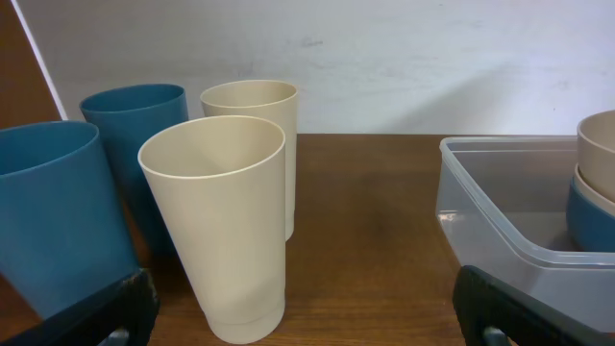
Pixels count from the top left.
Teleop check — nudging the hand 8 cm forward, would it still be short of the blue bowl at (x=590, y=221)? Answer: Yes.
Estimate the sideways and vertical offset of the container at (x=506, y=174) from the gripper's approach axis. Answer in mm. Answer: Right by 238 mm and down by 92 mm.
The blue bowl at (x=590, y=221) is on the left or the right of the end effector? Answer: Right.
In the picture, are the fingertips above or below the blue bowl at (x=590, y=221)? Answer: Below.
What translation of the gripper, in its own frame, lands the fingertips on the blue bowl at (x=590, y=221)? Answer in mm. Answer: Right by 272 mm, down by 100 mm and forward by 177 mm.
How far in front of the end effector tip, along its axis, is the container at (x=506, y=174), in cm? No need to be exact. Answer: Approximately 26 cm.
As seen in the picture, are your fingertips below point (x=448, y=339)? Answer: No.
